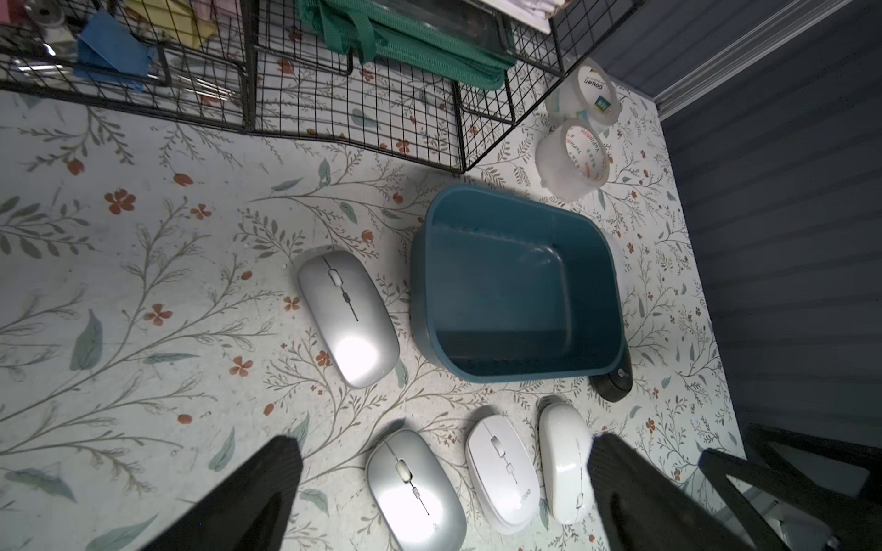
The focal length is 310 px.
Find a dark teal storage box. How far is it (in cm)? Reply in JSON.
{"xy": [516, 308], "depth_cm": 35.6}
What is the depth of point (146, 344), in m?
0.206
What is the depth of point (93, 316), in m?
0.197
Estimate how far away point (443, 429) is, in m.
0.291
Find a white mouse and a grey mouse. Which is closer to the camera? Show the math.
White mouse: at (500, 465), depth ≈ 28.1 cm
Grey mouse: at (409, 483), depth ≈ 24.4 cm
Depths: 24.4 < 28.1
Closer: grey mouse
